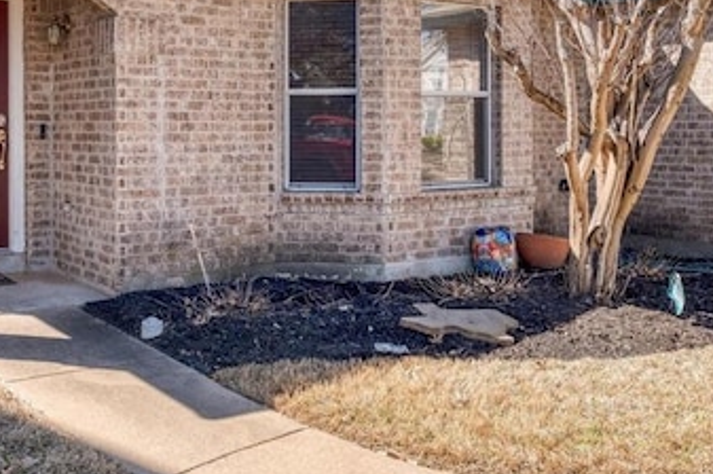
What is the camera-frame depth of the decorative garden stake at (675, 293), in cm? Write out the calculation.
Opposite edges: (672, 270), (678, 316)
True size across the view ≈ 33.8 cm
Size in pixels = √((678 − 672)² + (316 − 270)²) = 46 px
Focal length ≈ 830 px
Distance from the camera = focal length × true size ÷ size in pixels = 830 × 33.8 ÷ 46 = 609.9 cm
